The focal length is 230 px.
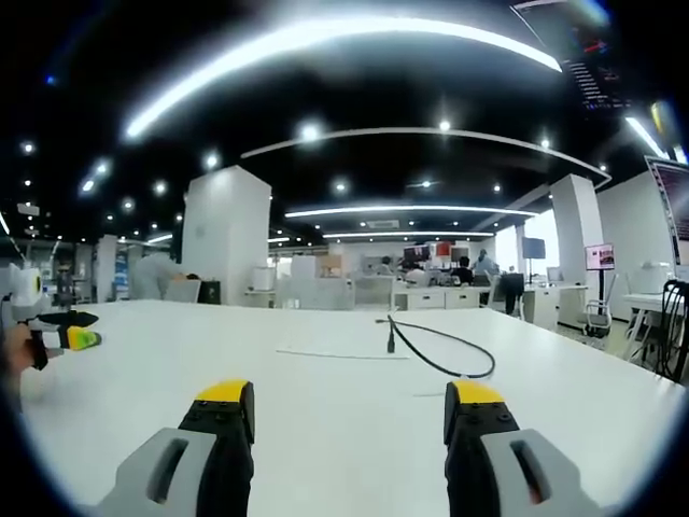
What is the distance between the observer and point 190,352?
0.407 metres

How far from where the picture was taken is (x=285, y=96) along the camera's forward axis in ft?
6.306

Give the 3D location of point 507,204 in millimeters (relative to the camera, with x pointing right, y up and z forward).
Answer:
(4015, 1730, 4507)

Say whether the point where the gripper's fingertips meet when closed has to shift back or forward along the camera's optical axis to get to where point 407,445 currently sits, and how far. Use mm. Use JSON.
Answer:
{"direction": "forward", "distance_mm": 48}

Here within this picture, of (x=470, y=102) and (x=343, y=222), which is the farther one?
(x=343, y=222)

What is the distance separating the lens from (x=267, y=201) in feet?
11.680

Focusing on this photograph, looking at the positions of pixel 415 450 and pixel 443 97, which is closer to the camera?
pixel 415 450

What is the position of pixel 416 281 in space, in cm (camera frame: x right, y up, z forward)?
(98.3, -12.5, 317.4)

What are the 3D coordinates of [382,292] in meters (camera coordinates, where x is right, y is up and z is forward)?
(0.356, -0.197, 2.291)

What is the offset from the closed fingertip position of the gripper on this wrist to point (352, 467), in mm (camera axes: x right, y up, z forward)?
(-7, -118, 20)

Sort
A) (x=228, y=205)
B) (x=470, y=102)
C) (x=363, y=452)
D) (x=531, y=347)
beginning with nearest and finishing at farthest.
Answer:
(x=363, y=452)
(x=531, y=347)
(x=470, y=102)
(x=228, y=205)

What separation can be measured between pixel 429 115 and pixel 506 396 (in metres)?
2.992

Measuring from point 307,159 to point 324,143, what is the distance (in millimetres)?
534

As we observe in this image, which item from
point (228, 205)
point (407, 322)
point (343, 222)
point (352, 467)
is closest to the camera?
point (352, 467)

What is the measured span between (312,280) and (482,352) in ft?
3.452

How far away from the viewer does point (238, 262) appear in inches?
111.82

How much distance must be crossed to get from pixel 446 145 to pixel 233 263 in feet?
11.546

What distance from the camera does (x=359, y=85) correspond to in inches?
71.29

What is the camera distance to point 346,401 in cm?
27.7

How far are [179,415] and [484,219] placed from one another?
21.211ft

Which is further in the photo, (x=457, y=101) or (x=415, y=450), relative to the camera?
(x=457, y=101)

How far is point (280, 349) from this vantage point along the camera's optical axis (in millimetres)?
491

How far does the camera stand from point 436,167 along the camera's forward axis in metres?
3.550

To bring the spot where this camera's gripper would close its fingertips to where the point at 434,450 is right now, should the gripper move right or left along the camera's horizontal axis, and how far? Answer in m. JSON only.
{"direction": "right", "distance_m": 0.073}

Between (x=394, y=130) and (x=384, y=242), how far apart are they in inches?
142.30

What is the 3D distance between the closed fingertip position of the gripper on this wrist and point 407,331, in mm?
587

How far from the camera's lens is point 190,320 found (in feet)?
2.430
